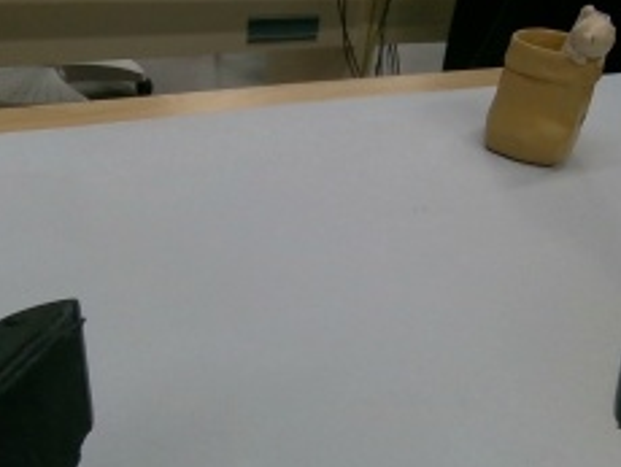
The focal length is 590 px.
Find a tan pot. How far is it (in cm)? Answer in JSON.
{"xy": [544, 93], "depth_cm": 40.0}
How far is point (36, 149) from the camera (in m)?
0.374
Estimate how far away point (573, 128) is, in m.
0.413
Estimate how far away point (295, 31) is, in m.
1.568
